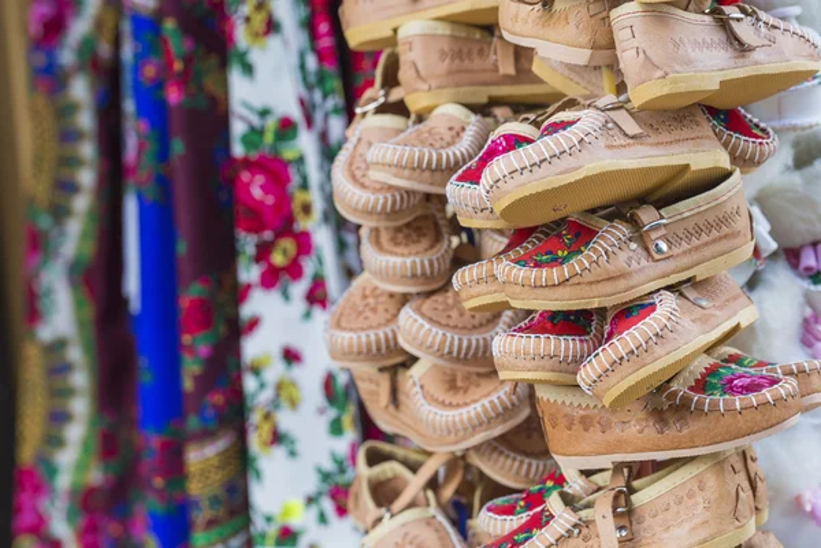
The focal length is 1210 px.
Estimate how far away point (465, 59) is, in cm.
106.1
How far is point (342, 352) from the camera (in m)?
1.119
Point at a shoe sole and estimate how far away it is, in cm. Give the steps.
Position in the image: (672, 452)
Opposite edges: (560, 466), (798, 419)
Apparent size = sqrt((798 - 560)**2 + (466 - 419)**2) = 243 px
Real size ~ 17.8 cm
Depth = focal length * real size / apparent size = 1210 * 17.8 / 243 = 88.6 cm
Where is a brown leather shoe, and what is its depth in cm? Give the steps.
Position in the image: (631, 251)
Opposite edges: (505, 289), (749, 218)
Apparent size = sqrt((749 - 505)**2 + (289 - 218)**2) = 254 px
Real size ~ 17.8 cm
Depth = focal length * real size / apparent size = 1210 * 17.8 / 254 = 84.8 cm
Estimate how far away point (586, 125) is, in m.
0.819
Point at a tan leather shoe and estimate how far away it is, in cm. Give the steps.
Position in the image: (668, 418)
Opposite edges: (545, 434), (799, 399)
Apparent size = sqrt((799 - 545)**2 + (434 - 399)**2) = 256 px
Real size ~ 18.4 cm
Depth = focal length * real size / apparent size = 1210 * 18.4 / 256 = 87.0 cm
